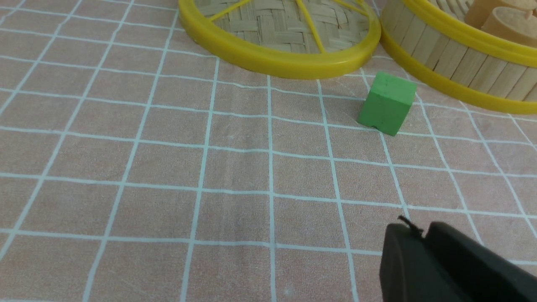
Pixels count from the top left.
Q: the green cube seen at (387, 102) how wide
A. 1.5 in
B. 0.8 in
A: A. 1.5 in
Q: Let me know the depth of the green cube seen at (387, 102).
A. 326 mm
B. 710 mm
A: A. 326 mm
